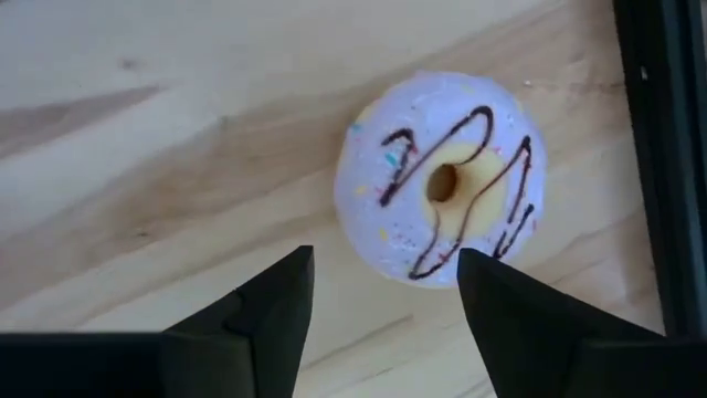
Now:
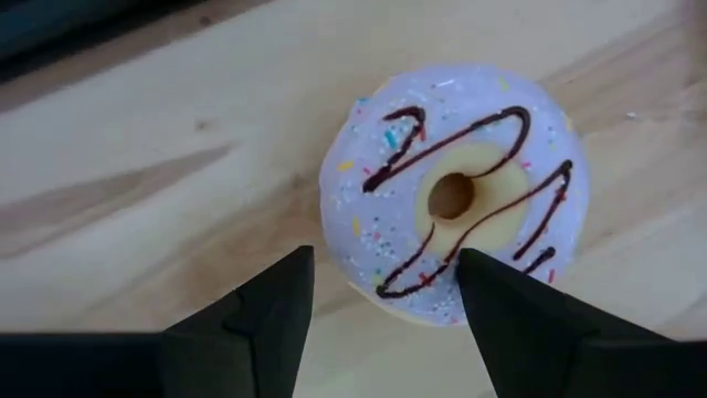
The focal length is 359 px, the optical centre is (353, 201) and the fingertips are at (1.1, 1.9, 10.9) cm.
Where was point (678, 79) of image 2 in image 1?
[565, 54]
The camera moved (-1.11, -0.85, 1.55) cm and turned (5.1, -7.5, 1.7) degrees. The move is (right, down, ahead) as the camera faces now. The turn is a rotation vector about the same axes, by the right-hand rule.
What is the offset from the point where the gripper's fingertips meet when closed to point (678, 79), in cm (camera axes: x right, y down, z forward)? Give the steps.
Match in image 1: (565, 54)
Lens distortion: small
With the camera's turn undone = (565, 54) rotated by (-5.1, 7.5, -1.7) degrees = (621, 72)
Parallax in x = 621 - 678 = -57 px
Pixels from centre = 621 - 353 = 268 px
Depth = (focal length * move right - pixels from centre * move ahead) / parallax = (359 * (-1.11) - 268 * 1.55) / (-57) = (-398.49 - 415.4) / (-57) = -813.89 / (-57) = 14.3 cm
Right of the camera: about 13.1 cm
Down from the camera: about -4.9 cm
Offset = (right, down, depth) - fingertips = (13.1, -4.9, 14.3) - (1.1, 1.9, 10.9) = (12.0, -6.8, 3.4) cm
If I closed now, would that point be between the fingertips? no
